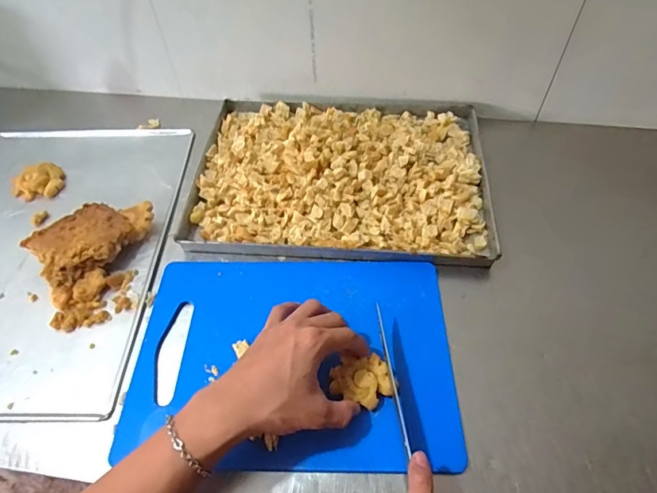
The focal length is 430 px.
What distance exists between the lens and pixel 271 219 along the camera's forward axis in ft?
1.859

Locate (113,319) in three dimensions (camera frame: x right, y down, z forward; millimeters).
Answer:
(-253, 86, 503)

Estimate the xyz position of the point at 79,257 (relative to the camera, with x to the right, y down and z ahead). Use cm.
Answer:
(-29.6, 1.3, 50.7)

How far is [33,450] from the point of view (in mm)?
415

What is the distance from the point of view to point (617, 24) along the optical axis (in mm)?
601

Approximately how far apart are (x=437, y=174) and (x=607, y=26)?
0.318 meters

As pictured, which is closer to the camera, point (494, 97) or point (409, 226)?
point (409, 226)

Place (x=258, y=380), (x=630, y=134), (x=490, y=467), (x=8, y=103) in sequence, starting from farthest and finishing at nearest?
(x=8, y=103), (x=630, y=134), (x=490, y=467), (x=258, y=380)

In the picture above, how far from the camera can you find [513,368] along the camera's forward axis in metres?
0.456

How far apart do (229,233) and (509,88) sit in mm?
491

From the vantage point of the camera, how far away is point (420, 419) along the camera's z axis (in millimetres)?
419

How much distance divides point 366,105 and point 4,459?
64.3 centimetres

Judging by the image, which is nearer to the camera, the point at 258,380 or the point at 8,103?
the point at 258,380

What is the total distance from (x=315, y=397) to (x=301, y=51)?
1.733 ft

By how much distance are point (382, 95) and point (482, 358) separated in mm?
459

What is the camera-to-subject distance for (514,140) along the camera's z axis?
0.710 m

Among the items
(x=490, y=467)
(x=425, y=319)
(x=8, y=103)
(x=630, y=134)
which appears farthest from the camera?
(x=8, y=103)

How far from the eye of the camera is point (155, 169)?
65.0cm

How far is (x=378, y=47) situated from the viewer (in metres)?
0.661

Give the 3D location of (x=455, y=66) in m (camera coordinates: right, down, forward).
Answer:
(0.201, -0.285, 0.675)

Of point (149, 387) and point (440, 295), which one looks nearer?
point (149, 387)

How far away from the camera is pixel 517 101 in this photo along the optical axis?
2.237 feet

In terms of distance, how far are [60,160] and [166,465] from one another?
1.755ft
